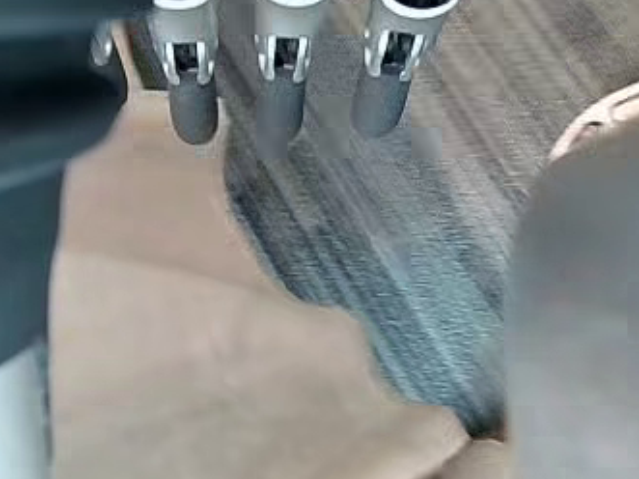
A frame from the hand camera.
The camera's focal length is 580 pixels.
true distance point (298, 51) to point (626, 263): 10 centimetres
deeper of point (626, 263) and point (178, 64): point (178, 64)
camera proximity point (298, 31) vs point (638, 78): point (298, 31)
